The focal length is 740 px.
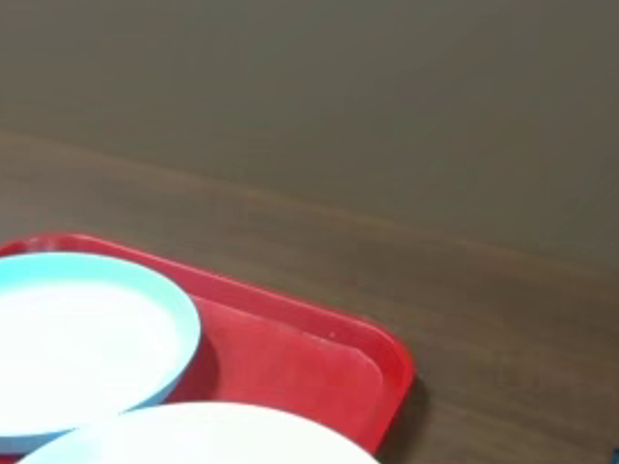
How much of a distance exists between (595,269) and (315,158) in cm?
24.3

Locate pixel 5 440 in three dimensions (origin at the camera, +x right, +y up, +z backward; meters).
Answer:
(-0.143, -0.098, -0.336)

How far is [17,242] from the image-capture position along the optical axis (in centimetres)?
51.6

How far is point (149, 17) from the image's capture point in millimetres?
663

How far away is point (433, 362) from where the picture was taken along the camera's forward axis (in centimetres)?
45.8

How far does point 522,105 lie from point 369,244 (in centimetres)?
15.7

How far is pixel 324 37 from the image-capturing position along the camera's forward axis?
24.06 inches

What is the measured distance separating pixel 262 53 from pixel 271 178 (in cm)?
11.5

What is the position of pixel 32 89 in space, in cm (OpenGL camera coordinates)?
(-29.0, 14.9, -74.6)

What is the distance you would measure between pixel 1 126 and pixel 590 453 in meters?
0.658

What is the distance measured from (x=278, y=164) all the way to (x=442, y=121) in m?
0.154

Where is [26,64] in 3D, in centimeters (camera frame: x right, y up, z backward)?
(-29.4, 17.4, -73.7)

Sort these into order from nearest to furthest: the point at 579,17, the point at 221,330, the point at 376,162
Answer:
the point at 221,330 < the point at 579,17 < the point at 376,162

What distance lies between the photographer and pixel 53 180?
659mm

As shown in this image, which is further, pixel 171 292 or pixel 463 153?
pixel 463 153

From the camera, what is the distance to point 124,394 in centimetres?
39.3

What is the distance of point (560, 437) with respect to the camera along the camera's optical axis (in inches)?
16.01

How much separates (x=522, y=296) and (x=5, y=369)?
351 millimetres

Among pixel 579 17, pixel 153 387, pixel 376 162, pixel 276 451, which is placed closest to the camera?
pixel 276 451

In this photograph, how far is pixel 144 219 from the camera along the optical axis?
60.1cm

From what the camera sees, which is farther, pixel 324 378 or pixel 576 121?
pixel 576 121

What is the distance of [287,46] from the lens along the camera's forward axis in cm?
62.6
